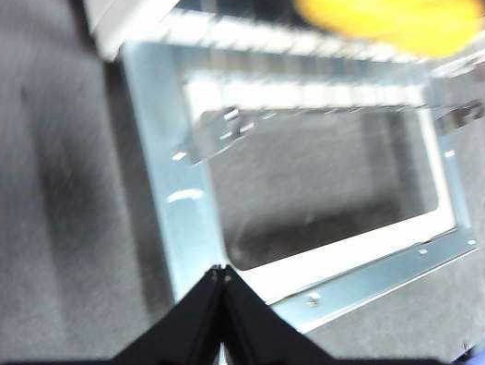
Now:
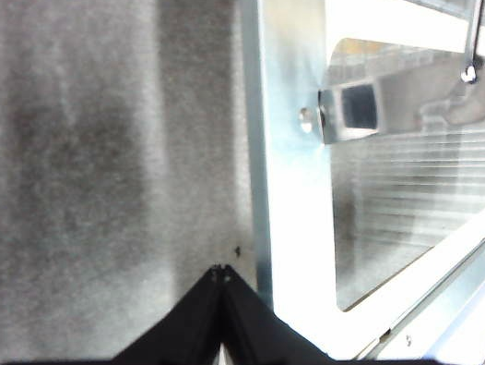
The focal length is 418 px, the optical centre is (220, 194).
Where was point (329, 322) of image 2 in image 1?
[260, 283]
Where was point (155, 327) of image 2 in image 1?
on the gripper
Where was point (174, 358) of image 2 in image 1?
on the gripper
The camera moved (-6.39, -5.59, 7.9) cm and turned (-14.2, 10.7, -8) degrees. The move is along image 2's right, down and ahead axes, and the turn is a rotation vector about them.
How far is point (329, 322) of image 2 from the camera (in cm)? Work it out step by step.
In image 1: (260, 283)
Lens distortion: small
Corrected for the turn = (260, 283) rotated by (14.2, -10.7, 8) degrees = (176, 177)
Parallax in x = 176 - 329 = -153 px
Pixels from centre = 176 - 220 = -44 px
Depth = (focal length × move right - pixels from centre × move ahead) / parallax = (418 × (-6.39) - (-44) × 7.9) / (-153) = (-2671.02 - (-347.6)) / (-153) = -2323.42 / (-153) = 15.2 cm
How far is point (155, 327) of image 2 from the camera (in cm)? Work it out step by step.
In image 1: it moves with the camera, so can't triangulate
Depth by eye ≈ 9.2 cm
